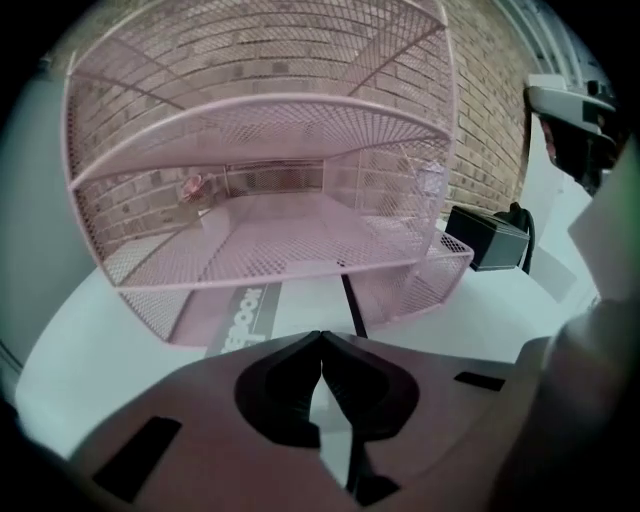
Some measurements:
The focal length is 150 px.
(1) How far is pixel (363,360) away from pixel (448,283)? (in centimetres)
Solution: 15.1 cm
(2) What's the range from the camera to pixel (363,360)? (in centimetres)
Solution: 6.3 cm
(3) How far off is pixel (276,190) from pixel (312,192)? (in centimetres)
Solution: 9.2 cm
(4) From where the camera is, is pixel (276,190) the more distant one compared to pixel (193,325)? Write 1 for yes and 0 for no.
Solution: 1
(5) What distance separates pixel (408,262) from pixel (362,351)? (in centimetres)
Solution: 6.5 cm
(6) Depth check: which is nearer the camera, pixel (362,351) or pixel (312,192)?
Solution: pixel (362,351)
(7) depth from camera for pixel (448,283)
(in centimetres)
Solution: 14.1 cm
